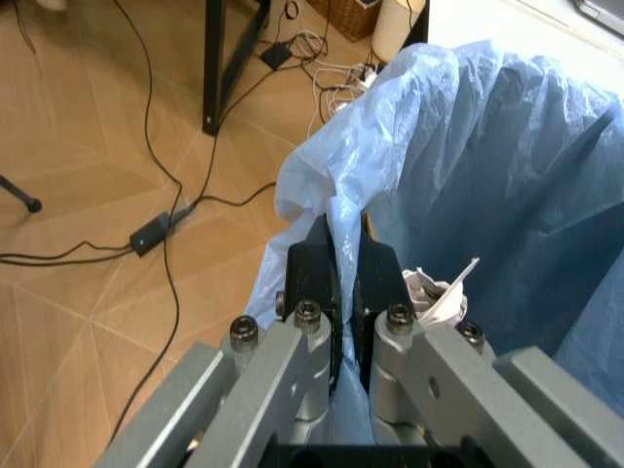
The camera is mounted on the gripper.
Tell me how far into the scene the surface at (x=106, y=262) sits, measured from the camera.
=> 911 mm
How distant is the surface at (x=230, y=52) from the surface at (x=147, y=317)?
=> 1045 mm
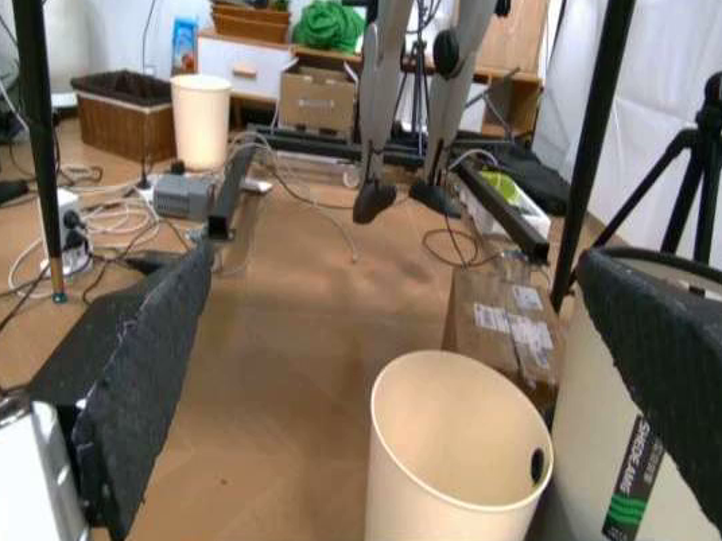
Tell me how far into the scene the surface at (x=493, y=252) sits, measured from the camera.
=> 1647 mm
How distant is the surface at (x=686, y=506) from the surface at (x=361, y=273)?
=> 1038 mm
